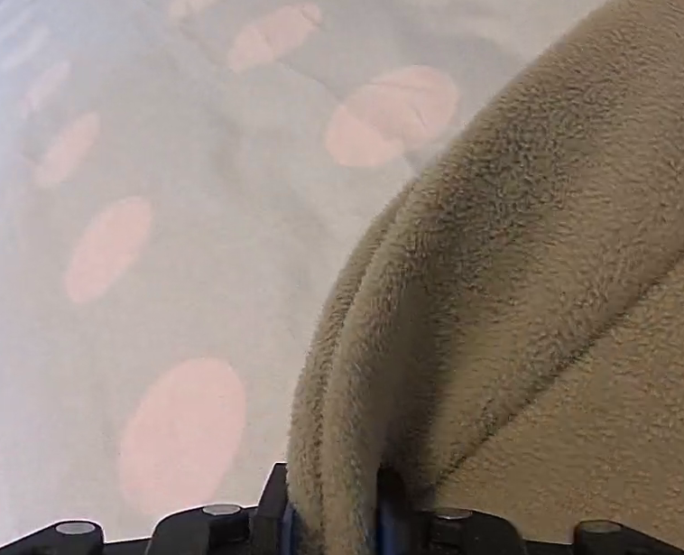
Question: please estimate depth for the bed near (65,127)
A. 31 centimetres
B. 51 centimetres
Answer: B. 51 centimetres

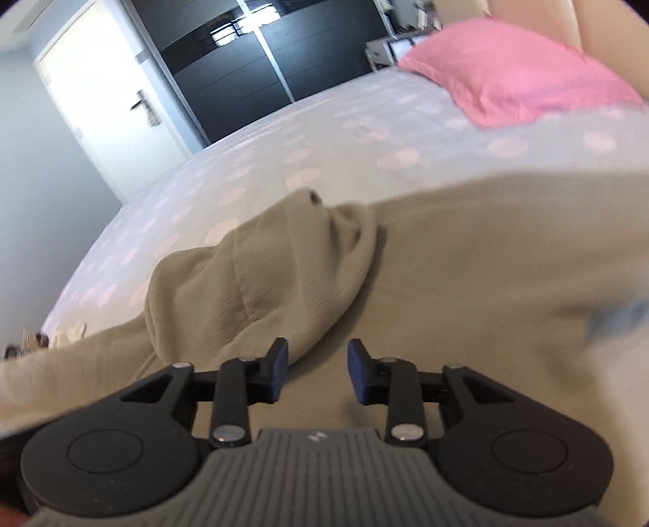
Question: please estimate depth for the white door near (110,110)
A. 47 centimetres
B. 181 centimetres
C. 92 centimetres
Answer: B. 181 centimetres

